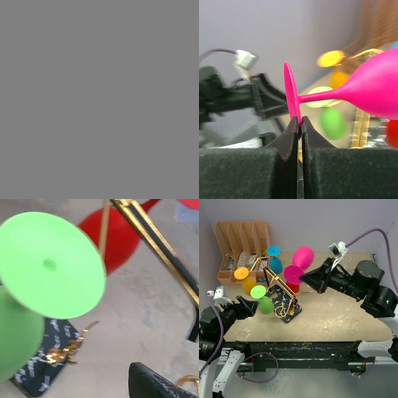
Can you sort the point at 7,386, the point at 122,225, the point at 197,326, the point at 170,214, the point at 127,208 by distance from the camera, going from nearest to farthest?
the point at 127,208 < the point at 197,326 < the point at 122,225 < the point at 7,386 < the point at 170,214

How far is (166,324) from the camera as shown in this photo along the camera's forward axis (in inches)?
27.63

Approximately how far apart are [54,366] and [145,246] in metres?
0.42

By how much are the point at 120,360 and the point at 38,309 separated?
0.42m

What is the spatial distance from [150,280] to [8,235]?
57.7 cm

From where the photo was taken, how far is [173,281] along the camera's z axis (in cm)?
78.6

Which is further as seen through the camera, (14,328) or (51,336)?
(51,336)

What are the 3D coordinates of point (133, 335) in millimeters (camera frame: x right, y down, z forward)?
(67, 74, 625)

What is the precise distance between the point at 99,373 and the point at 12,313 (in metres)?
0.33

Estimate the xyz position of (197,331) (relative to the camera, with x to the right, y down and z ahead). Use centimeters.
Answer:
(9.1, 3.2, 30.1)

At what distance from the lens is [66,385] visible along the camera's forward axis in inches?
19.05

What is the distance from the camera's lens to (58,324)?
19.61 inches

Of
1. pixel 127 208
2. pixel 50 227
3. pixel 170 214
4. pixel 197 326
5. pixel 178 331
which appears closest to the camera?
pixel 50 227

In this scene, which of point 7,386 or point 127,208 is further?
point 7,386

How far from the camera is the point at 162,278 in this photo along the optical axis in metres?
0.76

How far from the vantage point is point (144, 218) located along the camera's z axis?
0.28 m

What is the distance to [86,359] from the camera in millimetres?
530

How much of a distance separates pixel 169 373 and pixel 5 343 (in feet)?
1.54

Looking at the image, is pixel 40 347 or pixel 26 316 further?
pixel 40 347

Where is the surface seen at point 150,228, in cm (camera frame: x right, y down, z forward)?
(4.3, -6.0, 27.7)

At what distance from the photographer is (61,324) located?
0.50 m

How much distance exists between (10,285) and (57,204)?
51.1 centimetres

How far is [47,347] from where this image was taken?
0.47m
